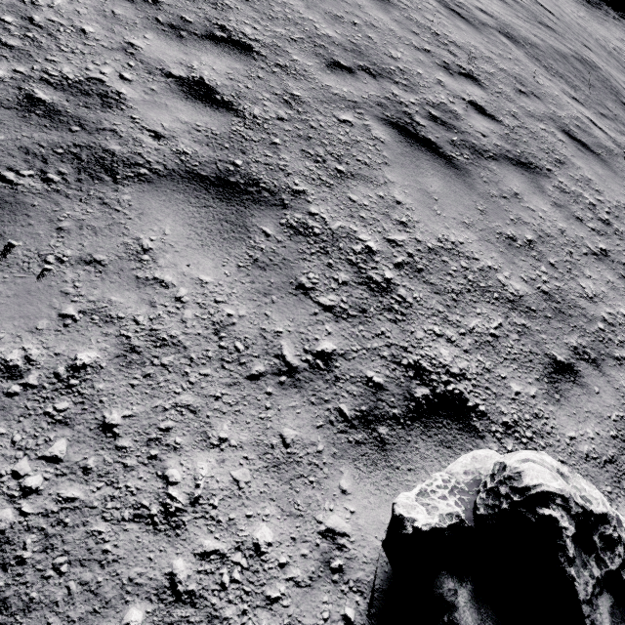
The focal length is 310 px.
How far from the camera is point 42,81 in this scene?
2.31m

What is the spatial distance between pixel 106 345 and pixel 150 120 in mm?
1888

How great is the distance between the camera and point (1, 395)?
1.42 meters

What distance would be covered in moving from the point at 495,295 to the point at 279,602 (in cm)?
270

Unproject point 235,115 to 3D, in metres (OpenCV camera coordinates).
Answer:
(-0.69, -1.78, 2.82)

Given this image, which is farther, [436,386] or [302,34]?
[302,34]

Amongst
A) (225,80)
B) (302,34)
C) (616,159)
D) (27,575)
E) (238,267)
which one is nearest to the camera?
(27,575)

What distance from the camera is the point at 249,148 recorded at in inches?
105

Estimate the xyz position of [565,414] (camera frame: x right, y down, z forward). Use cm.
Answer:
(194, 78, 239)

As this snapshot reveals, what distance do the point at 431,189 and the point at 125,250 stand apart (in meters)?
2.88

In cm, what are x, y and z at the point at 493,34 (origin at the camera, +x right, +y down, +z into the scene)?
(405, -621, 698)

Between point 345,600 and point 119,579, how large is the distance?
3.21 ft

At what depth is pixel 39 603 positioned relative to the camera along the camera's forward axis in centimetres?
117

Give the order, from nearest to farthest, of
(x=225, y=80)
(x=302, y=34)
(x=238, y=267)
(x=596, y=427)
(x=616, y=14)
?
(x=238, y=267)
(x=596, y=427)
(x=225, y=80)
(x=302, y=34)
(x=616, y=14)

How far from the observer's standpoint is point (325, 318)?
7.01ft

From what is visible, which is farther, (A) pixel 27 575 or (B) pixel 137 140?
(B) pixel 137 140

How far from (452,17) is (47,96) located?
7931 mm

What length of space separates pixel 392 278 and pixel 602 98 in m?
11.0

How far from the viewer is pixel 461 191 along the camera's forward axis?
3.43 meters

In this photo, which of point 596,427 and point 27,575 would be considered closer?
point 27,575

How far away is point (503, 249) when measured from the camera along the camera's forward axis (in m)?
3.18

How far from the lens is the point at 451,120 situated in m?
4.16

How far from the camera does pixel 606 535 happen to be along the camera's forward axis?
3.85 feet
